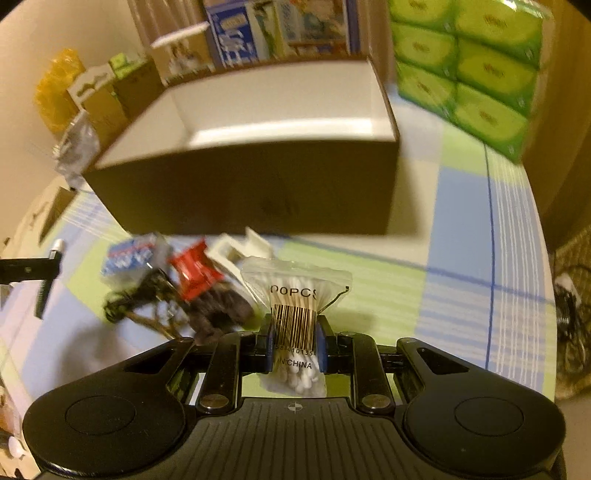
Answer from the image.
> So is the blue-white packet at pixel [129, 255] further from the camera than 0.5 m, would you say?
No.
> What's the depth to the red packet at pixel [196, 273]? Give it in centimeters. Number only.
25.8
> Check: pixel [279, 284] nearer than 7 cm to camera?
No.
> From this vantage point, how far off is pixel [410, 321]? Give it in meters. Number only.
0.224
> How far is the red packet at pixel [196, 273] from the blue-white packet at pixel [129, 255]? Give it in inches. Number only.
3.9
